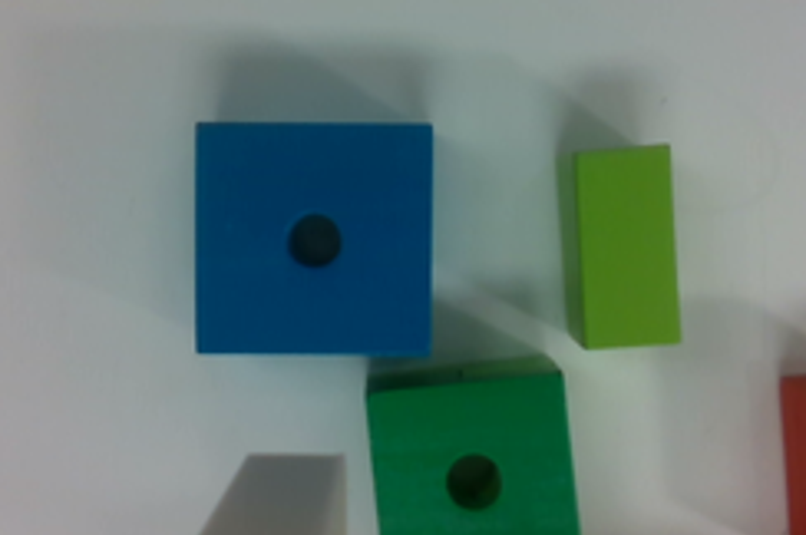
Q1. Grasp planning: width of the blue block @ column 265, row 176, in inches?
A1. 3 in

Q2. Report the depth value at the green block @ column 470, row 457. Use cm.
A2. 33 cm

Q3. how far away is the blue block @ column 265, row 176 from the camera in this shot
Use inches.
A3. 12 in

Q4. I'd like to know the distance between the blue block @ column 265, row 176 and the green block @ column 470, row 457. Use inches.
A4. 4 in

